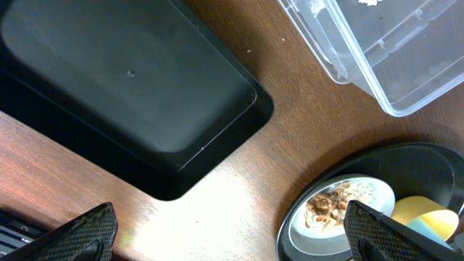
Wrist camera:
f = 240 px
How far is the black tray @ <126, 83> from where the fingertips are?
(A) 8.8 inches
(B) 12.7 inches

(A)

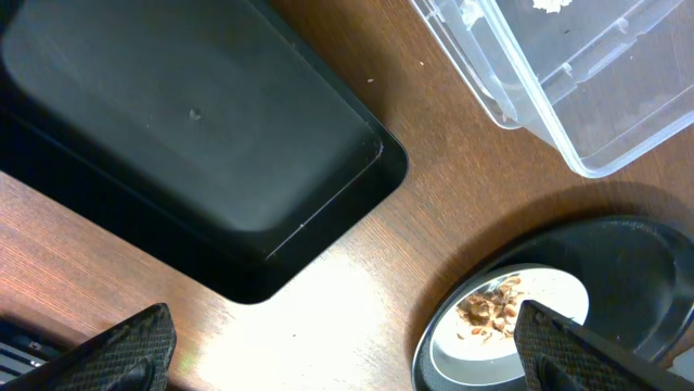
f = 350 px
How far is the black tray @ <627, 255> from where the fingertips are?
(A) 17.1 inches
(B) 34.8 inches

(A)

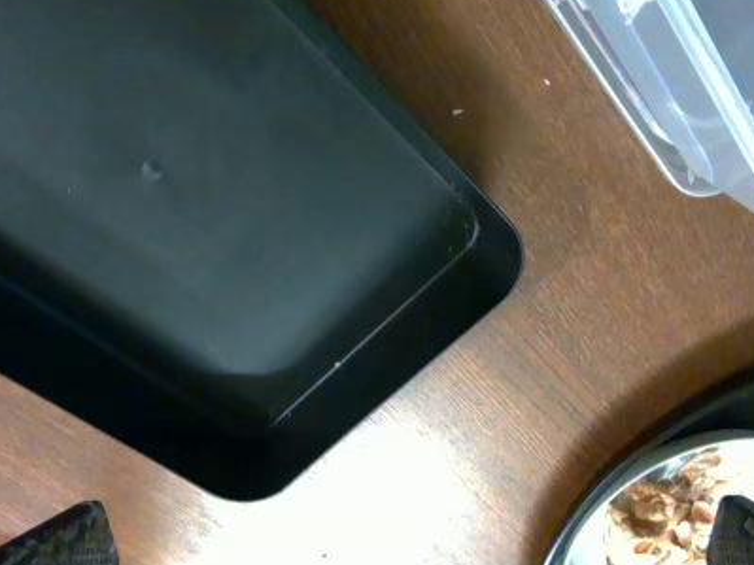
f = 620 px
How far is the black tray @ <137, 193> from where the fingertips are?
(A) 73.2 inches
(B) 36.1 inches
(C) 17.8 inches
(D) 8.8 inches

(D)

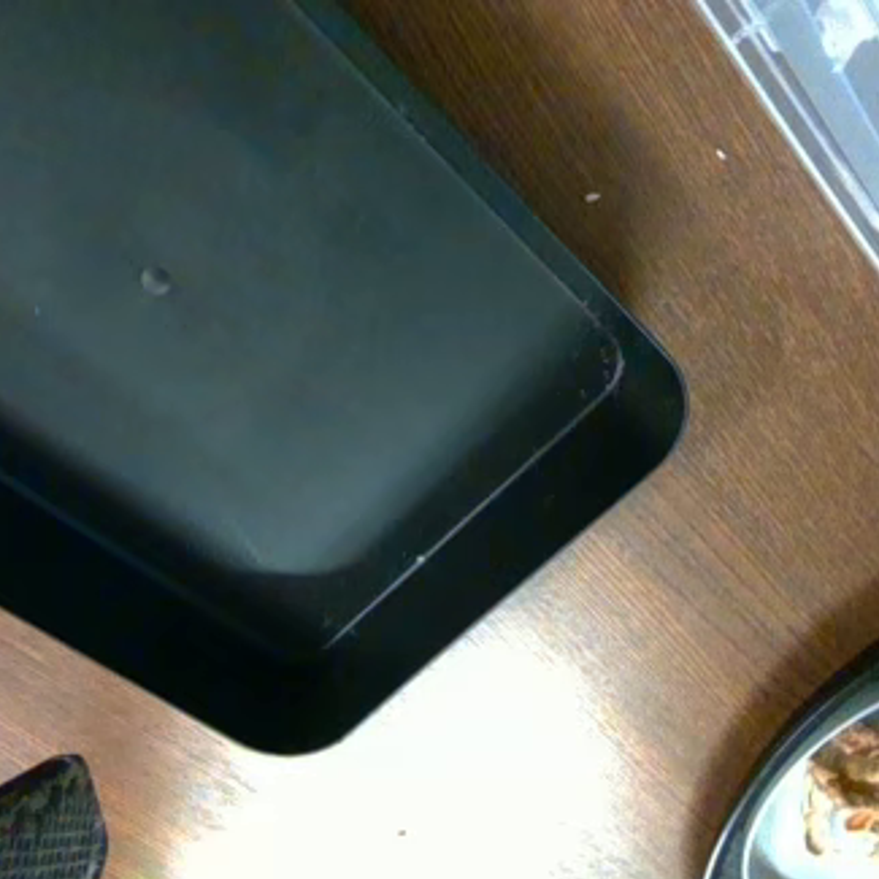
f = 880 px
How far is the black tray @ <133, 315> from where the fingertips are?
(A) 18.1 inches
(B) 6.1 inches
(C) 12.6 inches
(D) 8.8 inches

(D)

